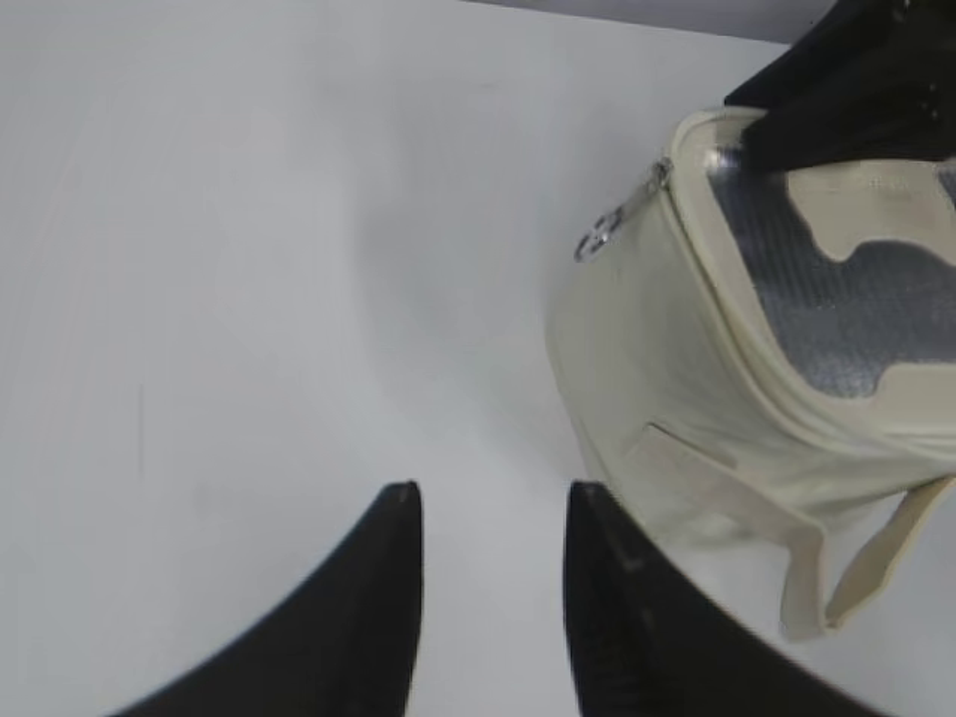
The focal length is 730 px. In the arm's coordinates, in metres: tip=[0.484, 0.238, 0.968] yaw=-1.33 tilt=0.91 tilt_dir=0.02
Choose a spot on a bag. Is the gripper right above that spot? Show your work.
Bag: pixel (672, 389)
Where the gripper would land: (347, 665)
Offset right in the image ~ 0.104 m
Offset up in the image ~ 0.091 m
Image right, in the arm's axes = (cos(yaw), sin(yaw)) = (cos(-1.33), sin(-1.33)) = (0.238, -0.971)
Image up, in the arm's axes = (-sin(yaw), cos(yaw)) = (0.971, 0.238)
Move = offset right * image right + offset up * image up = 0.104 * (0.238, -0.971) + 0.091 * (0.971, 0.238) = (0.113, -0.079) m
Target = tip + move = (0.484, 0.238) + (0.113, -0.079) = (0.597, 0.159) m
Distance to move = sqrt(0.113**2 + (-0.079)**2) = 0.138 m
Lined up (within 0.02 m)? 0.138 >= 0.02, so no
